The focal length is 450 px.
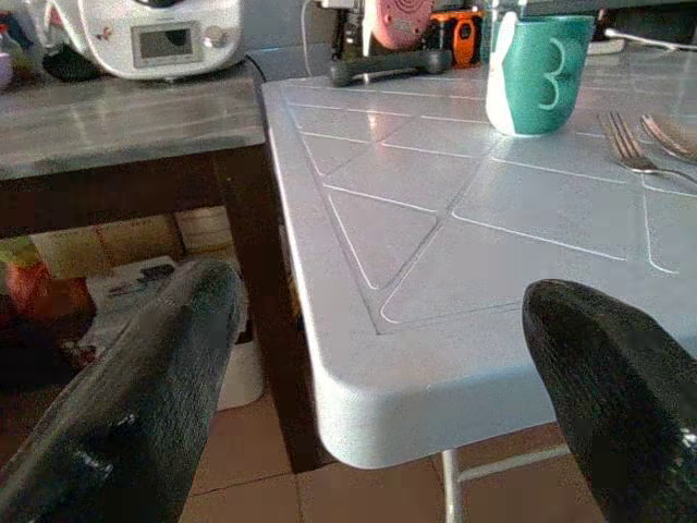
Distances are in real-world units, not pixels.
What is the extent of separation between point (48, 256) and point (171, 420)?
1.122m

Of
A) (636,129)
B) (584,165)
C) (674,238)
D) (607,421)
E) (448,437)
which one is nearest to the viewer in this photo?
(607,421)

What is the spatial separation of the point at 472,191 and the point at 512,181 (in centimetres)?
3.3

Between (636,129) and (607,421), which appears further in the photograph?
(636,129)

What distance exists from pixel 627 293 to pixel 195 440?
0.198m

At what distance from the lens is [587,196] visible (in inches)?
11.24

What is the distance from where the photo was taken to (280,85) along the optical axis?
716 millimetres

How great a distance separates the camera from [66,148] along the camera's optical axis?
18.89 inches

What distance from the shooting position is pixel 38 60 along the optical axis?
0.923m

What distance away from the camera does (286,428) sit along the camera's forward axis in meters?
0.825

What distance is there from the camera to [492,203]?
0.287 meters

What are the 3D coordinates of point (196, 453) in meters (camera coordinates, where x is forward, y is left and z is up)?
(0.078, 0.028, -0.034)

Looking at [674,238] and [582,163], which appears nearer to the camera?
[674,238]

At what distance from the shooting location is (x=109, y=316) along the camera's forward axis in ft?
3.093

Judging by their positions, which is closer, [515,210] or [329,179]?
[515,210]

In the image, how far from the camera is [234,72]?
840 mm

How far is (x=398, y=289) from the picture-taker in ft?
0.704

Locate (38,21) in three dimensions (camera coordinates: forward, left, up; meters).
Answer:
(0.902, 0.647, 0.492)

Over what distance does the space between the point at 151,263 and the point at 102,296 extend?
15.2cm

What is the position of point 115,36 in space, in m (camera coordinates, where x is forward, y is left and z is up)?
(0.766, 0.416, 0.392)

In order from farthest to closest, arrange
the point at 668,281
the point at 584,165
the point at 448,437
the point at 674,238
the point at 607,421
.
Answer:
1. the point at 584,165
2. the point at 674,238
3. the point at 668,281
4. the point at 448,437
5. the point at 607,421

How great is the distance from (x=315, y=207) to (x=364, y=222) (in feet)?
0.140

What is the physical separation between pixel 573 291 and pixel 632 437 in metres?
0.033
